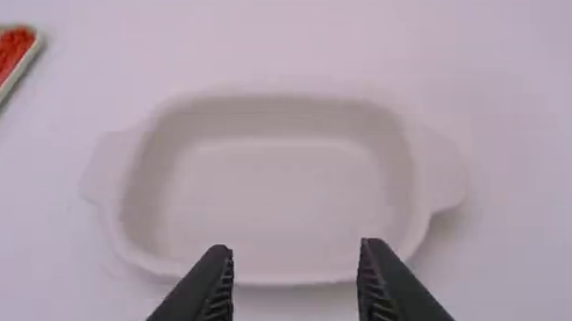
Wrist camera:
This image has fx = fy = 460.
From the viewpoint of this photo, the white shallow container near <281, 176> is 33.4 centimeters away.
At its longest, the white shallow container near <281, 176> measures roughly 24.2 centimeters.
